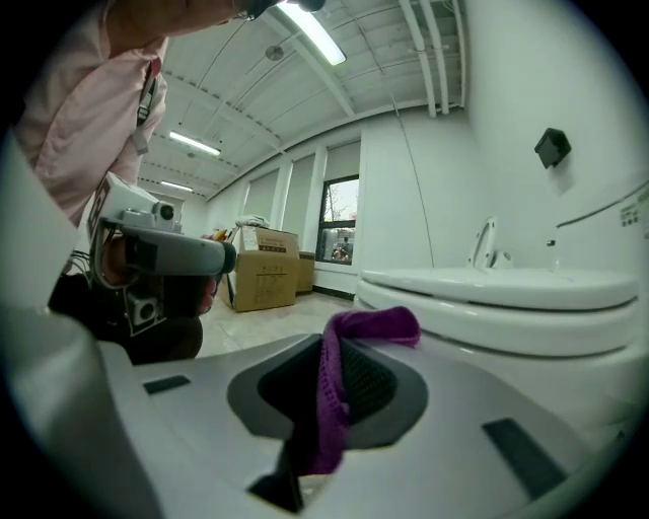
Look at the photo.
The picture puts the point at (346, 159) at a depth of 7.6 ft.
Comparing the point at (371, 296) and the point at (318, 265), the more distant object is the point at (318, 265).
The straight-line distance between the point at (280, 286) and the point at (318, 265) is 3.2 ft.
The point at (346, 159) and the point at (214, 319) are 9.0 ft apart.
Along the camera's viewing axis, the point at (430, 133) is 4.7 ft out.
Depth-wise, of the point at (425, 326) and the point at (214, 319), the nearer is the point at (425, 326).
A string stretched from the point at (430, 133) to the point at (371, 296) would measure 8.0 ft.
